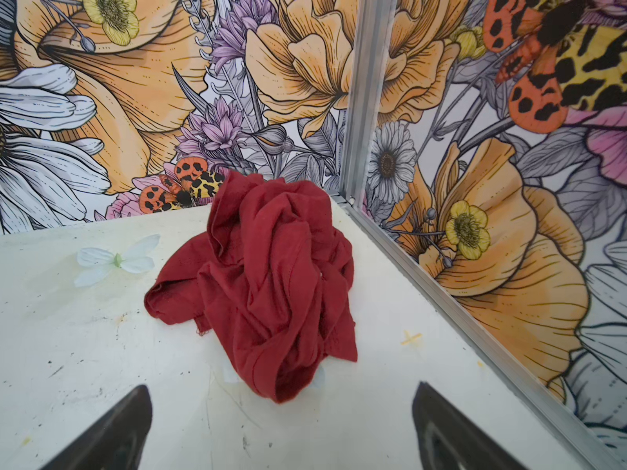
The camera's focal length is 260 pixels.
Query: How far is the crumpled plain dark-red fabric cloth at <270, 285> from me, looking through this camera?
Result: approx. 7.8 in
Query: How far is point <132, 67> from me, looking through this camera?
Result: approx. 13.1 in
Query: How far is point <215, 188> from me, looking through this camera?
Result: approx. 18.0 in
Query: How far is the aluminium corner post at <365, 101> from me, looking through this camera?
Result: approx. 17.8 in
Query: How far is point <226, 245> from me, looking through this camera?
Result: approx. 10.2 in
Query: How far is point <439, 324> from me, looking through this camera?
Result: approx. 10.6 in
